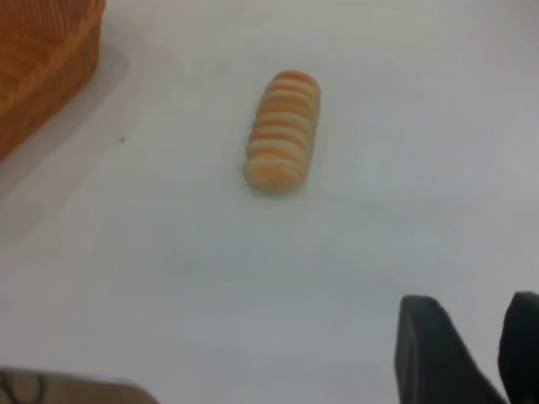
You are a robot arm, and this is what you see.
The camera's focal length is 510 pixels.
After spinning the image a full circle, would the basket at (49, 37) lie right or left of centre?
left

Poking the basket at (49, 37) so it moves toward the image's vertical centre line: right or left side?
left

